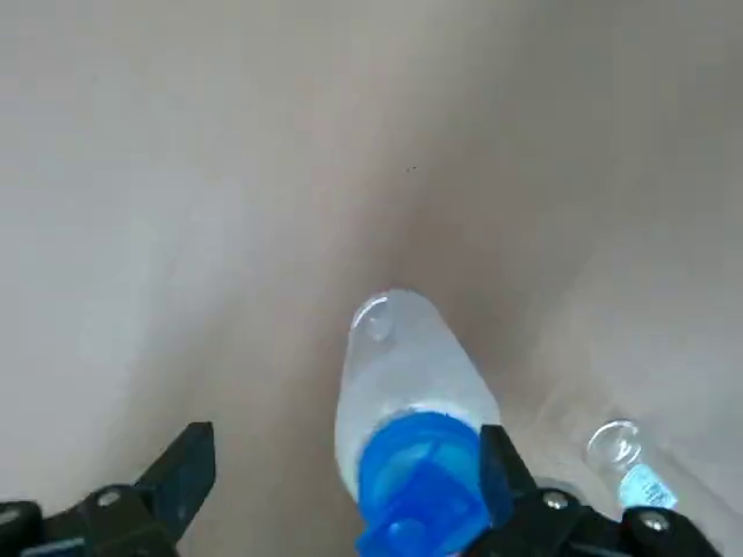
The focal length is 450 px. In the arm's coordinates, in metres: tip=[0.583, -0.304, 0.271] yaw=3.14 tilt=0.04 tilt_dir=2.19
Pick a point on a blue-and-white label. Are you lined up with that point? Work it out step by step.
Blue-and-white label: at (636, 484)
Spot straight below the gripper: (363, 294)
Gap right in the image ≈ 0.224 m
Gap up in the image ≈ -0.148 m
Image right, in the arm's axes = (cos(yaw), sin(yaw)) = (cos(3.14), sin(3.14)) = (-1.000, 0.002)
Image up, in the arm's axes = (-sin(yaw), cos(yaw)) = (-0.002, -1.000)
Move = gap right × image right + gap up × image up = 0.224 × (-1.000, 0.002) + (-0.148) × (-0.002, -1.000) = (-0.224, 0.148) m
Target = tip + move = (0.583, -0.304) + (-0.224, 0.148) = (0.359, -0.156) m
Length of the move = √((-0.224)² + 0.148²) = 0.268 m
Lined up (within 0.02 m)? 0.268 ≥ 0.02, so no
